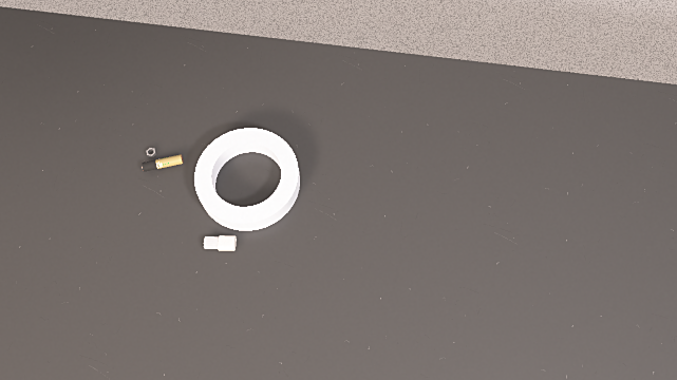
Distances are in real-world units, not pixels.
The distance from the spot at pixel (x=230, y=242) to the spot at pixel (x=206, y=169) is 0.085 meters.
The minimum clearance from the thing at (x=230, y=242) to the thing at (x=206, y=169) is 0.009 meters.
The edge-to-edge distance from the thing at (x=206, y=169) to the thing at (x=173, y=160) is 0.023 meters.
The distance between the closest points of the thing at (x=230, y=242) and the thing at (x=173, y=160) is 0.094 meters.
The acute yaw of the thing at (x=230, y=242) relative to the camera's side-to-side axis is 2°.
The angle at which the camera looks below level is 67°.
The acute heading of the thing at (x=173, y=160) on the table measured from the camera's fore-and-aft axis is 81°.
